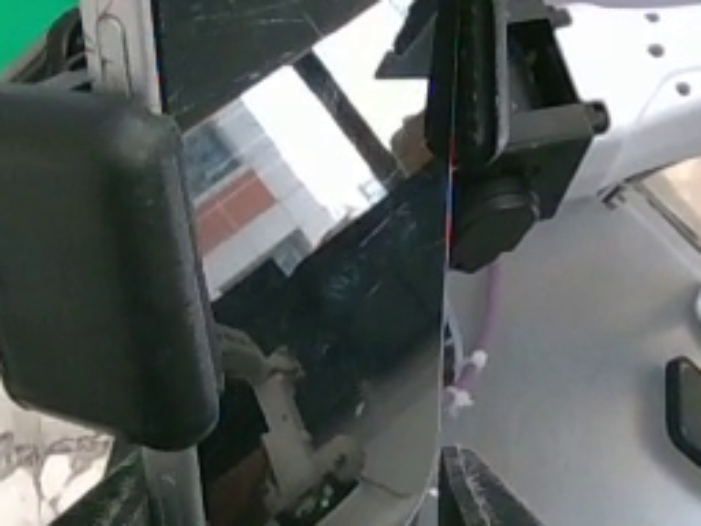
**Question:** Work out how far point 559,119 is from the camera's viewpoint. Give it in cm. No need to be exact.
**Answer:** 39 cm

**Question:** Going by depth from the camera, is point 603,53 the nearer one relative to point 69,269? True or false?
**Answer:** false

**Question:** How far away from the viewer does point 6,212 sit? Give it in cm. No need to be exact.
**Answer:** 10 cm

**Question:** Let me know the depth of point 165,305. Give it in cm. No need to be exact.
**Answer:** 10 cm

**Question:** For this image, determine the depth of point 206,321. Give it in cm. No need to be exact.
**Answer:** 10 cm

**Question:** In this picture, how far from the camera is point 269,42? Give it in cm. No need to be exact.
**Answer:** 11 cm

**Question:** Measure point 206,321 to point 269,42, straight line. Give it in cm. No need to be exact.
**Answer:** 3 cm

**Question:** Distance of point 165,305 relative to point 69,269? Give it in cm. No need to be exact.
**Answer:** 1 cm

